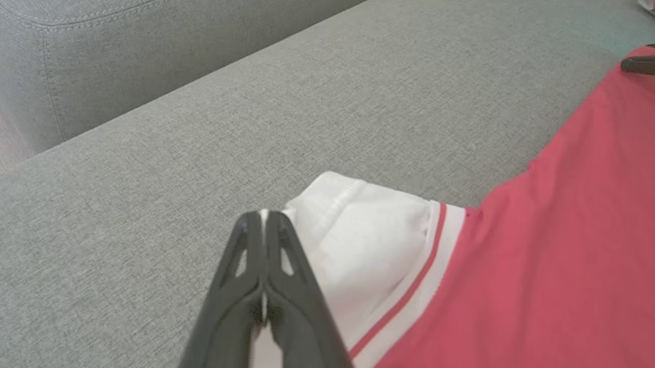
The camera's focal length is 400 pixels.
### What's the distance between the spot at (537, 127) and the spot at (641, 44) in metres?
About 0.192 meters.

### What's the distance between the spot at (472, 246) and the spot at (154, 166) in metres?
About 0.181 meters.

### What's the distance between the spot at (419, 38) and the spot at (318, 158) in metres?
About 0.163 meters.

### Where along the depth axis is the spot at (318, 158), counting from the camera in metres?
About 0.244 meters.

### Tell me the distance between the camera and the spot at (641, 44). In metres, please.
About 0.390 meters.

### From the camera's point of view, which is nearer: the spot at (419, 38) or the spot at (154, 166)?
The spot at (154, 166).

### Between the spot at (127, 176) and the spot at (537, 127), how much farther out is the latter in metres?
About 0.069 meters.

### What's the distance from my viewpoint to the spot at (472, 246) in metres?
About 0.214 meters.

